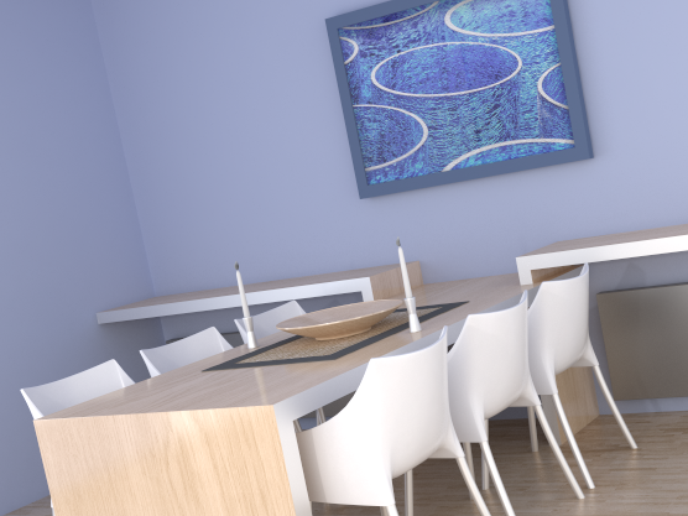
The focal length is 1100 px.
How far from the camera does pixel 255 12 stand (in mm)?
5799

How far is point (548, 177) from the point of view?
5015mm

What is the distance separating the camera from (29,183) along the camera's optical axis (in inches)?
233

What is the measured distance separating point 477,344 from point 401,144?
1.96 meters

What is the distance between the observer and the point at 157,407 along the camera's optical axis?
3.42 m

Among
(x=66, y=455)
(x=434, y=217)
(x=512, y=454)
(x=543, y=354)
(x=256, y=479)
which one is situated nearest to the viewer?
(x=256, y=479)

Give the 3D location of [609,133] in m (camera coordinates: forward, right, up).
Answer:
(4.82, 1.18, 0.56)

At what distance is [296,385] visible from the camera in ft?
10.9

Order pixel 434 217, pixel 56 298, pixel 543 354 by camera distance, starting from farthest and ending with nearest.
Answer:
1. pixel 56 298
2. pixel 434 217
3. pixel 543 354

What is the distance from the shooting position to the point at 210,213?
620 cm

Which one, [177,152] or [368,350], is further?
[177,152]

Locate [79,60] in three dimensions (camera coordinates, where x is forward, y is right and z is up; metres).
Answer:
(6.31, -1.46, 1.10)

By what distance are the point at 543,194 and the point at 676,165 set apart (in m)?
0.65

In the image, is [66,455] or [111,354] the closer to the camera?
[66,455]

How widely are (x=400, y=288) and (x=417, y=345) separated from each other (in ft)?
5.24

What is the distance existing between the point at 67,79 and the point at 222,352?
7.40 ft

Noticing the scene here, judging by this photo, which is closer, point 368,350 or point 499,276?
point 368,350

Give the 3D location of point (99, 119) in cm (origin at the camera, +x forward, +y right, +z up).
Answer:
(637, -137, 78)

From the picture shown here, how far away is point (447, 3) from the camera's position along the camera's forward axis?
509 centimetres

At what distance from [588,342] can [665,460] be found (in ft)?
1.85

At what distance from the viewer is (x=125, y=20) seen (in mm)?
6310

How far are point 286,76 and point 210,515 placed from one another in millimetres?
3001

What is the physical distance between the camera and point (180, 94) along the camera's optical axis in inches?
243
